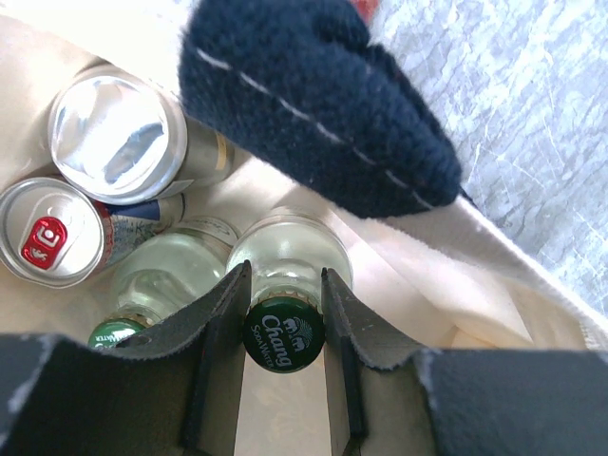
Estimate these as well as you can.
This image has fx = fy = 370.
depth of the spot at pixel (140, 312)
Answer in a sentence.
Answer: The estimated depth of the spot at pixel (140, 312) from the camera is 0.150 metres.
Give the depth of the spot at pixel (490, 112) relative to the camera. Answer in a sentence.
Answer: The picture puts the spot at pixel (490, 112) at a depth of 0.295 metres.
Camera distance of the spot at pixel (578, 277)? Answer in a sentence.
Answer: Relative to the camera, the spot at pixel (578, 277) sits at a depth of 0.325 metres.
what depth is the spot at pixel (220, 179) at
Answer in a sentence.
Answer: The depth of the spot at pixel (220, 179) is 0.274 metres.
